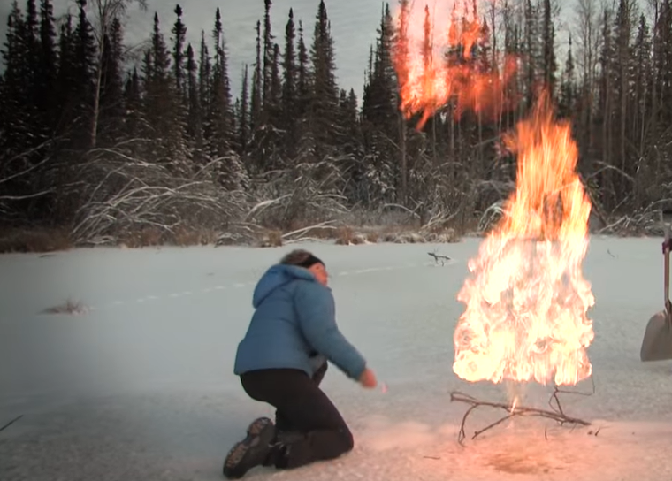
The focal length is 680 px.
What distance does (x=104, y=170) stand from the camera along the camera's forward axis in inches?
465

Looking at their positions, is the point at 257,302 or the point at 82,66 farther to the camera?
the point at 82,66

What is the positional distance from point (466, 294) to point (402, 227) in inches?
477

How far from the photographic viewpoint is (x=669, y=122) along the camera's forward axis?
2219 cm

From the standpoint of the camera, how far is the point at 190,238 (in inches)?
480

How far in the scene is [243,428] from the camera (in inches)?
123

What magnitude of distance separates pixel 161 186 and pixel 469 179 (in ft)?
27.2

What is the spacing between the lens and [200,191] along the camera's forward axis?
1326 cm

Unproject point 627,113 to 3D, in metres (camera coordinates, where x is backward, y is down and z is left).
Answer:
(-22.62, -4.23, -9.71)

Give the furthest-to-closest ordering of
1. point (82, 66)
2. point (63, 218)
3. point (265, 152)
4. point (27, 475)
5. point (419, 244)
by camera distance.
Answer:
1. point (265, 152)
2. point (419, 244)
3. point (63, 218)
4. point (82, 66)
5. point (27, 475)

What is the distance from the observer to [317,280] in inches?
111

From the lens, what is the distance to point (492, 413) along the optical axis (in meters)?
3.19

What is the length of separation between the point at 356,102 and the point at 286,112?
6.69 metres

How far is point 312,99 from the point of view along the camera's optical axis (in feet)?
54.6

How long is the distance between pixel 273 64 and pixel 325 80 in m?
5.73

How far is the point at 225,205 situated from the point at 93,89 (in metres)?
6.60

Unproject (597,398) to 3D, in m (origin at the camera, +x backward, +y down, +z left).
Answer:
(-3.39, 0.79, -1.30)

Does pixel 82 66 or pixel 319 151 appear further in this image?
pixel 319 151

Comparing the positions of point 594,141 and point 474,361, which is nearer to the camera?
point 474,361

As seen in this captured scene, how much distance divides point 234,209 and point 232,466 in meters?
11.2

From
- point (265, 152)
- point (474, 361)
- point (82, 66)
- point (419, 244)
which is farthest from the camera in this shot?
point (265, 152)

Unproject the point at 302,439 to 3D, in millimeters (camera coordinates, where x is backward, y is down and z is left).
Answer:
(-2600, 760, 127)

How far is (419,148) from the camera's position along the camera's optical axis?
21.2m
